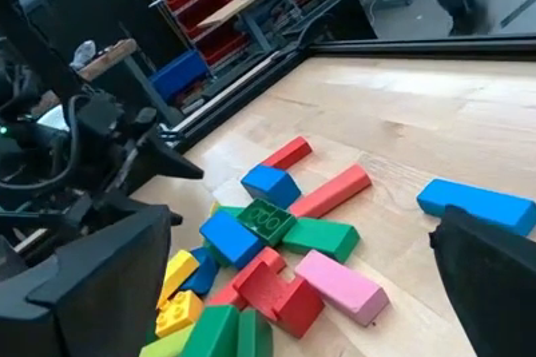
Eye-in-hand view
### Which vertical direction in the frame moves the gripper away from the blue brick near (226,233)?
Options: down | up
up

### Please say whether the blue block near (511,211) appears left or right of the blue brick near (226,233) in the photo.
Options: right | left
right

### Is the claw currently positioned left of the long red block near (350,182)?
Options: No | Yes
Yes

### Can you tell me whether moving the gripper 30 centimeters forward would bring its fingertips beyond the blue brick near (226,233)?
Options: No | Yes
Yes

